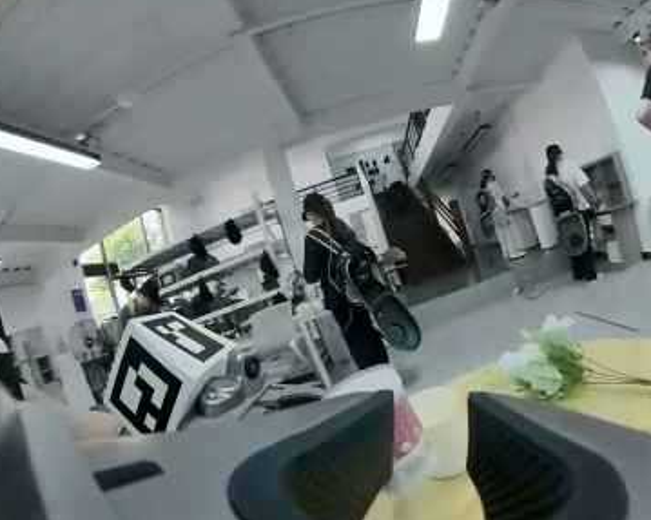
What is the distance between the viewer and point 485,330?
85.95 inches

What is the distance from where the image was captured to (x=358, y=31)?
2.01m

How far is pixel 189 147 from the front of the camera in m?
3.26

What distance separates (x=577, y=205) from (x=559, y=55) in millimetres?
2064

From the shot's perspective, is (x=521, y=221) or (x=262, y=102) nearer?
(x=262, y=102)

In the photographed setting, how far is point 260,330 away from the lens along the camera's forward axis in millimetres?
2679

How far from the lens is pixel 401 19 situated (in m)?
1.87

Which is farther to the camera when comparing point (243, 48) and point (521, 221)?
point (521, 221)

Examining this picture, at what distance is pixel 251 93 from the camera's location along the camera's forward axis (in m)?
2.62

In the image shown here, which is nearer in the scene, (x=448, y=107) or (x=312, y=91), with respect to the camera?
(x=312, y=91)

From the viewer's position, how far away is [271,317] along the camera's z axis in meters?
2.70

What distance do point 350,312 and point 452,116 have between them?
329.8 cm

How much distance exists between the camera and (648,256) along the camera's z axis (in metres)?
1.54

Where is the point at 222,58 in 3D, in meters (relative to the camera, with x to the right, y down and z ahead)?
(-0.958, -1.593, 2.064)

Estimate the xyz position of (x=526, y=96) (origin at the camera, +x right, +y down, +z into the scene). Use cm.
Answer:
(274.2, -251.6, 292.3)

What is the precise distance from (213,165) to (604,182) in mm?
4737

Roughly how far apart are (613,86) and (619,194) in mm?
1292
